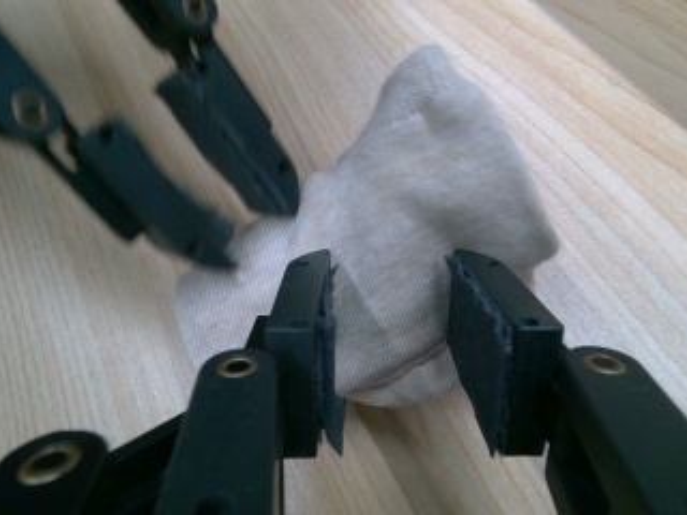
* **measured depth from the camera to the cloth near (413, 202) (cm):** 8.6
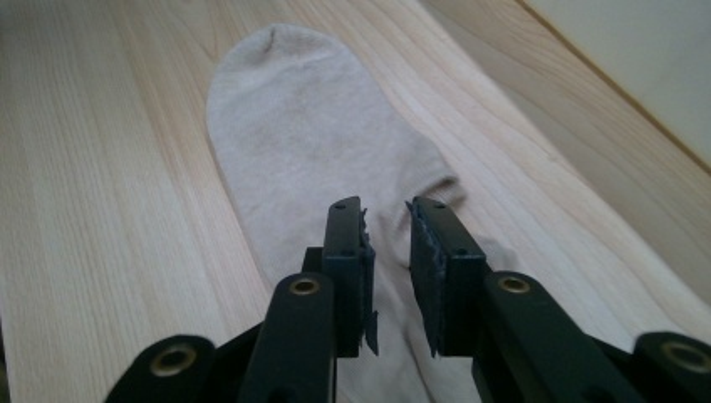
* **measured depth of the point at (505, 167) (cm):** 15.5
